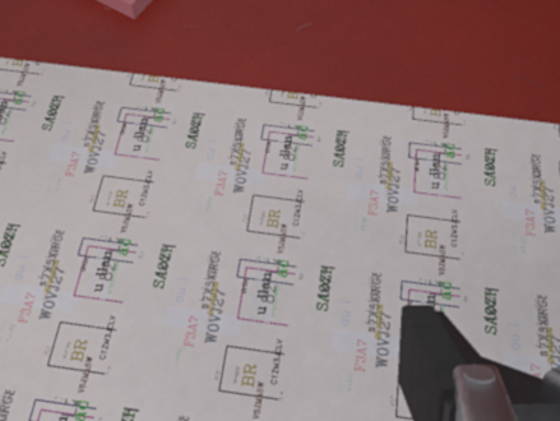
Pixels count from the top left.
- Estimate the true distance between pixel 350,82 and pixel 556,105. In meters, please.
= 0.082
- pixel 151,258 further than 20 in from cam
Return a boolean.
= False
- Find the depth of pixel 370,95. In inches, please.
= 11.0
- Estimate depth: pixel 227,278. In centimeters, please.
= 24.5
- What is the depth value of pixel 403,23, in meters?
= 0.296
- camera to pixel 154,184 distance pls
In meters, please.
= 0.260
